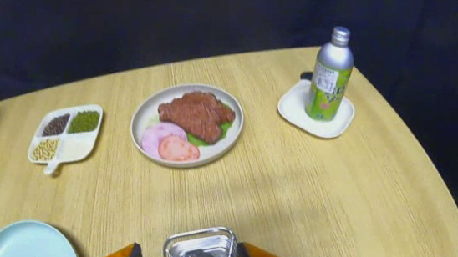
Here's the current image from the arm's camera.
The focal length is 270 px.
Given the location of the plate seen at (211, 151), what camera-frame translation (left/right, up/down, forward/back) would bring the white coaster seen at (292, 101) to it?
left 17.1 centimeters, then down 11.1 centimeters, then back 5.9 centimeters
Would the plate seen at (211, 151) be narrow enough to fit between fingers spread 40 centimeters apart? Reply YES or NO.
YES
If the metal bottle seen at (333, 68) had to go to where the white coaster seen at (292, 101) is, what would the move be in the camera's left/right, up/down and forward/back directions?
left 1.7 centimeters, then down 4.0 centimeters, then forward 14.8 centimeters
